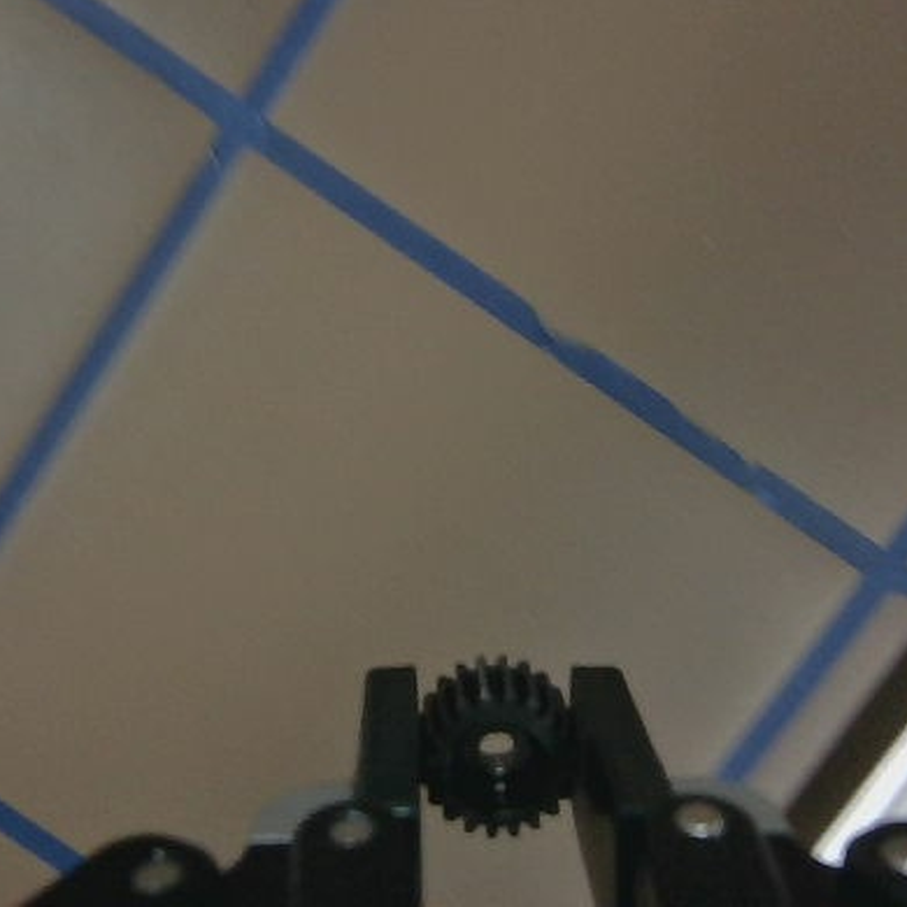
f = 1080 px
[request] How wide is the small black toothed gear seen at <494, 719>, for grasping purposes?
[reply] 18 mm
